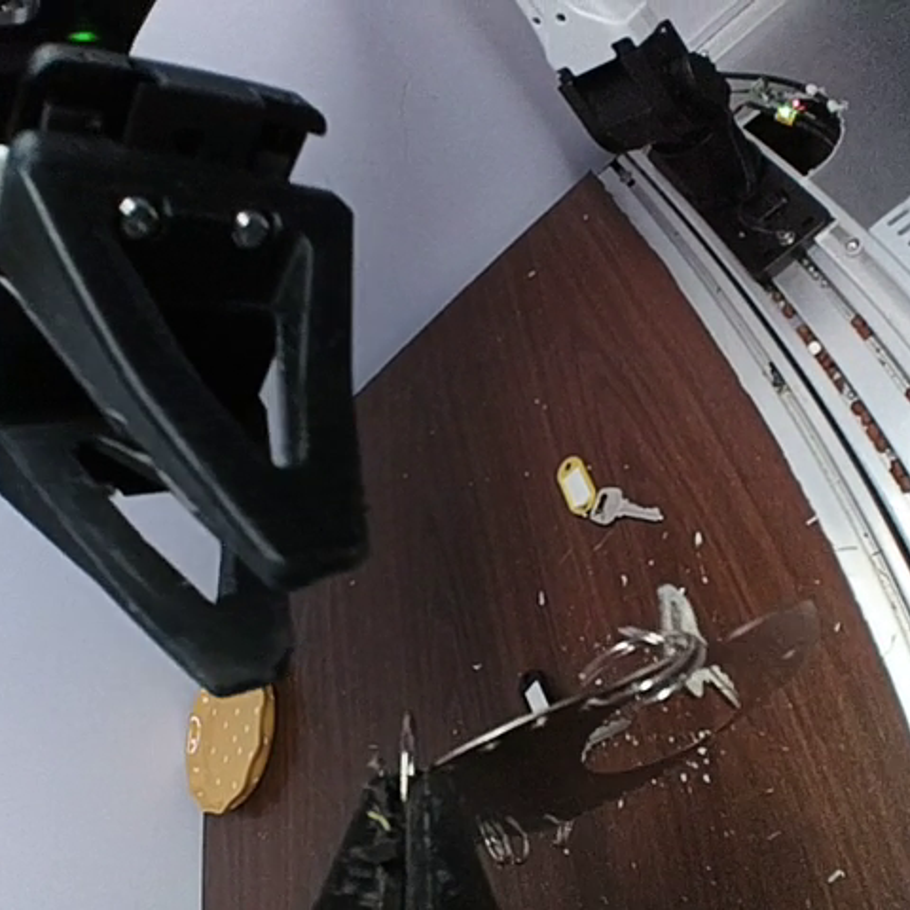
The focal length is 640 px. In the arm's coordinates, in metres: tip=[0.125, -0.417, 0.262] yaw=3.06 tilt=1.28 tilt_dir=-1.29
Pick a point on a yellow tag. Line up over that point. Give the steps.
Yellow tag: at (579, 488)
Spot straight below the gripper: (828, 810)
Gap right in the image ≈ -0.102 m
Gap up in the image ≈ 0.238 m
Image right, in the arm's axes = (cos(yaw), sin(yaw)) = (cos(3.06), sin(3.06)) = (-0.997, 0.082)
Image up, in the arm's axes = (-sin(yaw), cos(yaw)) = (-0.082, -0.997)
Move = gap right × image right + gap up × image up = -0.102 × (-0.997, 0.082) + 0.238 × (-0.082, -0.997) = (0.082, -0.246) m
Goal = tip + move = (0.125, -0.417) + (0.082, -0.246) = (0.207, -0.663) m
Distance to move = √(0.082² + (-0.246)²) = 0.259 m
Lined up to begin with (within 0.02 m)? 0.259 ≥ 0.02, so no
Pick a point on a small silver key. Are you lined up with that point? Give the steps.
Small silver key: at (613, 507)
Spot straight below the gripper: (828, 810)
Gap right in the image ≈ -0.079 m
Gap up in the image ≈ 0.210 m
Image right, in the arm's axes = (cos(yaw), sin(yaw)) = (cos(3.06), sin(3.06)) = (-0.997, 0.082)
Image up, in the arm's axes = (-sin(yaw), cos(yaw)) = (-0.082, -0.997)
Move = gap right × image right + gap up × image up = -0.079 × (-0.997, 0.082) + 0.210 × (-0.082, -0.997) = (0.062, -0.216) m
Goal = tip + move = (0.125, -0.417) + (0.062, -0.216) = (0.187, -0.633) m
Distance to move = √(0.062² + (-0.216)²) = 0.225 m
Lined up (within 0.02 m)? 0.225 ≥ 0.02, so no
